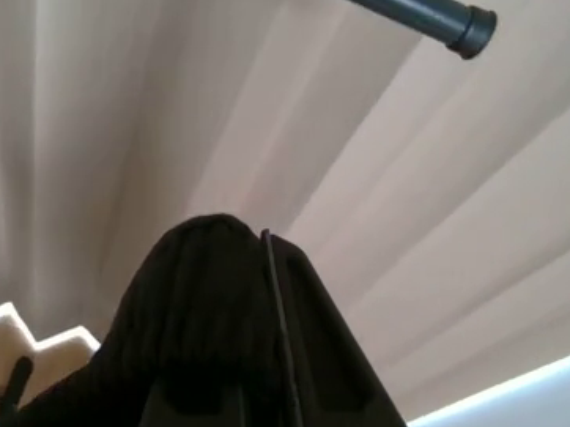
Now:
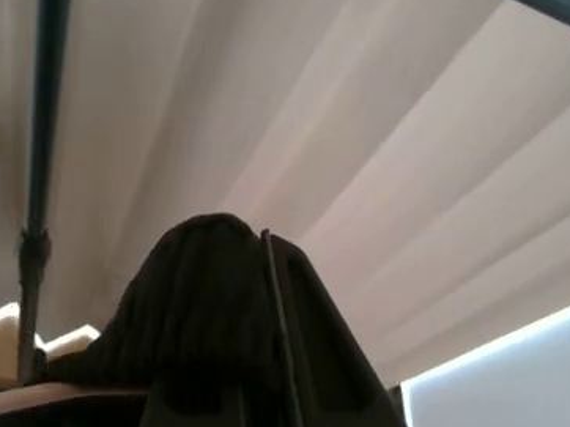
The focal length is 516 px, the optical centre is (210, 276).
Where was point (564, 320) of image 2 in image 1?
[566, 370]
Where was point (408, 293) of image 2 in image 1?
[395, 328]
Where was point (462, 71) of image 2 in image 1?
[420, 95]
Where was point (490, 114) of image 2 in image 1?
[456, 141]
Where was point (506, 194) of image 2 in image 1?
[484, 228]
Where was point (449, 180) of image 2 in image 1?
[422, 209]
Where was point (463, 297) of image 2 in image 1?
[454, 335]
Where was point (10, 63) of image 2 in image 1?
out of view
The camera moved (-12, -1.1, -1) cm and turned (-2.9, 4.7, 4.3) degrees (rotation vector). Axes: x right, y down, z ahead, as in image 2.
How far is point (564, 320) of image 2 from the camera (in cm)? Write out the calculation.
In image 1: (566, 370)
Lens distortion: small
Without the rotation = (566, 370) rotated by (2.9, -4.7, -4.3) degrees = (509, 315)
Shift in x = 509 - 564 = -55 px
Pixels from centre = 509 - 210 = 299 px
Depth = (focal length * move right - pixels from centre * move ahead) / shift = (516 * (-12) - 299 * (-1)) / (-55) = (-6192 - (-299)) / (-55) = -5893 / (-55) = 107.1 cm
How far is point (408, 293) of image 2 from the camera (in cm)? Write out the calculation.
In image 1: (395, 328)
Lens distortion: small
Without the rotation = (395, 328) rotated by (2.9, -4.7, -4.3) degrees = (350, 289)
Shift in x = 350 - 408 = -58 px
Pixels from centre = 350 - 210 = 140 px
Depth = (focal length * move right - pixels from centre * move ahead) / shift = (516 * (-12) - 140 * (-1)) / (-58) = (-6192 - (-140)) / (-58) = -6052 / (-58) = 104.3 cm
